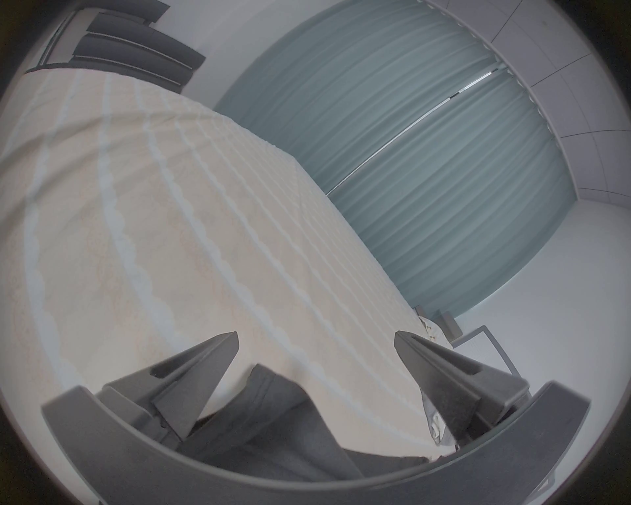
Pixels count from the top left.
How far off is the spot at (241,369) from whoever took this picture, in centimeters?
It's 11.0 cm away.
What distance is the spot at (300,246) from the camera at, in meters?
0.316 m or so.
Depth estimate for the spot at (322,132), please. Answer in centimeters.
Around 120.3 cm.
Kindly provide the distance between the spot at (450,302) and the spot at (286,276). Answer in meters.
Roughly 1.743 m in a straight line.
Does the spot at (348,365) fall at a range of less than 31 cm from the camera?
Yes
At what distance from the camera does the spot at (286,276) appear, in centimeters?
Looks like 22.8 cm.
